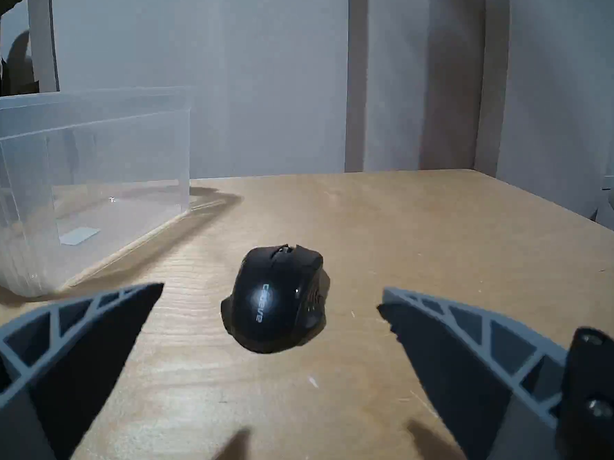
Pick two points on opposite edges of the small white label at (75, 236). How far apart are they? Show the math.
Actual size ≈ 3.4 cm
Opposite edges: (61, 243), (95, 227)
Apparent size = sqrt((95 - 61)^2 + (243 - 227)^2) = 38 px
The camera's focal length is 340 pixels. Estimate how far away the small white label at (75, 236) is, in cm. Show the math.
Depth = focal length * actual size / apparent size = 340 * 3.4 / 38 = 30.4 cm
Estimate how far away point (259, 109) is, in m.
1.432
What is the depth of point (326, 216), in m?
0.430
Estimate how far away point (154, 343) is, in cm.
22.1
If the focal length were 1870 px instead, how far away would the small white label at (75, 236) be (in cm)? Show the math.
Depth = focal length * actual size / apparent size = 1870 * 3.4 / 38 = 167.3 cm
